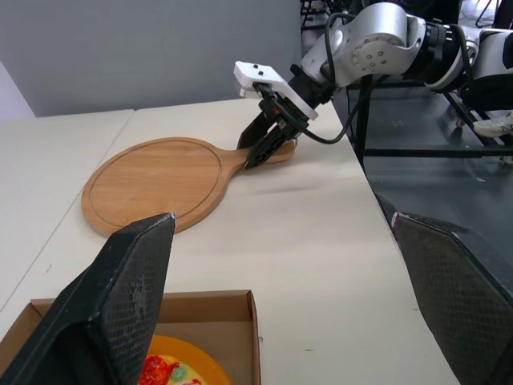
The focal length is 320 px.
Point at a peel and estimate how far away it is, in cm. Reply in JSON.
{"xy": [151, 180], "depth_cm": 44.4}
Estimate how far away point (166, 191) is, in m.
0.420
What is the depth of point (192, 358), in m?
0.245
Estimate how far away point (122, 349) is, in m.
0.063
